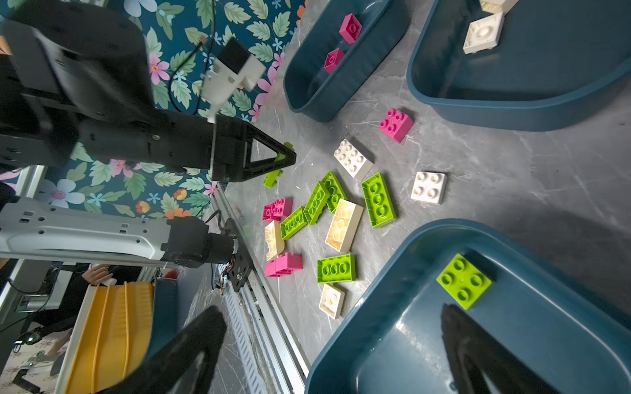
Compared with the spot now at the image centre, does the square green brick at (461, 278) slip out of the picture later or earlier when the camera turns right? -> later
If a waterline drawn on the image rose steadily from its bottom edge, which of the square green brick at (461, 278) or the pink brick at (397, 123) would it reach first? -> the square green brick
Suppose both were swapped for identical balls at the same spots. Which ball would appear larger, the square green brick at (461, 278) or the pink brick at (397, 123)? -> the square green brick
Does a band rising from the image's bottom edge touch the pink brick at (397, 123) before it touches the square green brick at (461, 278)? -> no
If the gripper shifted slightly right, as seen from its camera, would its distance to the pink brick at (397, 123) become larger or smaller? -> smaller
